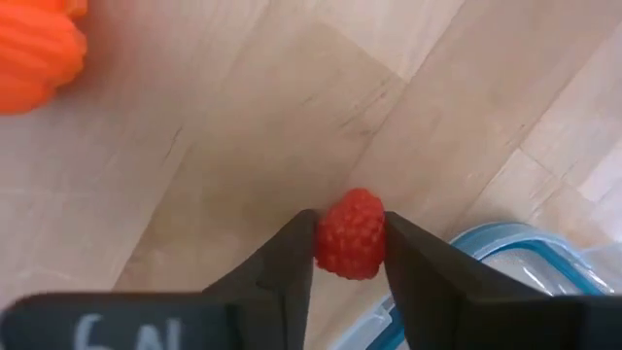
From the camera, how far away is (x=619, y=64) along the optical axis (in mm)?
100

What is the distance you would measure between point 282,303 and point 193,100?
60mm

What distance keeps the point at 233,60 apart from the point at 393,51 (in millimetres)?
45

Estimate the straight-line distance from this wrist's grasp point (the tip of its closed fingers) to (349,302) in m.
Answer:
0.034

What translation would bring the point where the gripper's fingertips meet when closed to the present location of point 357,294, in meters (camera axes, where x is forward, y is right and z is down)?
(0.010, 0.007, 0.028)

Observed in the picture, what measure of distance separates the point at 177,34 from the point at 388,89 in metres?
0.061

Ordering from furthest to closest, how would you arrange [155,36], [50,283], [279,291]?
[50,283] > [155,36] > [279,291]

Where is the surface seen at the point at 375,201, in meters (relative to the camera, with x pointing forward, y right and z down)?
(0.102, 0.021, 0.010)

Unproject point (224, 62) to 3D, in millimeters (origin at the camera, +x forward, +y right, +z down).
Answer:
(86, -24, -30)

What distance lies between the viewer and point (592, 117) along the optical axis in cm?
10.6

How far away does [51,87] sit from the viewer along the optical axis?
0.070 metres

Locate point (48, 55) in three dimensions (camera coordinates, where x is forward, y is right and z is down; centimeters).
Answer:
(6.3, -5.3, -2.4)

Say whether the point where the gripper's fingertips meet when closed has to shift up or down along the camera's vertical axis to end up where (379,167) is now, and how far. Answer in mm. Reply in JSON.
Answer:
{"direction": "up", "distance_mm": 20}

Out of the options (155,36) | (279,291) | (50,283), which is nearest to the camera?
(279,291)

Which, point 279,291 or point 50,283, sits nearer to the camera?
point 279,291

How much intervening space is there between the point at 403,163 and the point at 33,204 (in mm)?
114

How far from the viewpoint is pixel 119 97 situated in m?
0.085

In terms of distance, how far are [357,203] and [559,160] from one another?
0.076 m

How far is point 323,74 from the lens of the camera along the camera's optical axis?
9.0 centimetres

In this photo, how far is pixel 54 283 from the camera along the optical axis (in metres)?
0.102

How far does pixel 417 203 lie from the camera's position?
10.9 cm

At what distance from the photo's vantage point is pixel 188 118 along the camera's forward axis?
9.0 centimetres

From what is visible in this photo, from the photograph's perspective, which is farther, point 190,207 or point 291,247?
point 190,207

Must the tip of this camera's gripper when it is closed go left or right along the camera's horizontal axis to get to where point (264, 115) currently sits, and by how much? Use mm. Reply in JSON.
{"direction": "left", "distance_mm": 24}

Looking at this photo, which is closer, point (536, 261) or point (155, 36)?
point (155, 36)

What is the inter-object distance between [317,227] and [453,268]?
0.148 ft

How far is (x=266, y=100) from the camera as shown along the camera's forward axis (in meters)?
0.091
